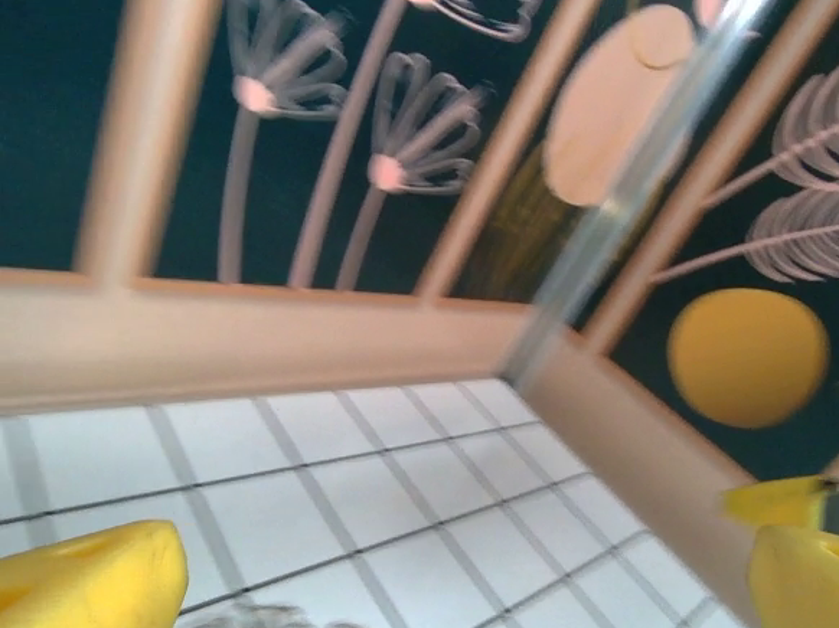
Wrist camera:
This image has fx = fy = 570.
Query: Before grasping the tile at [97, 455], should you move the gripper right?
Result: no
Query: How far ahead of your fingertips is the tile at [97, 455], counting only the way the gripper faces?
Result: 0.280 m
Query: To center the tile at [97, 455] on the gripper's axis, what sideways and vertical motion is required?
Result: left: 0.281 m; down: 0.197 m
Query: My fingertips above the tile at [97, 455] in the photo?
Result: no
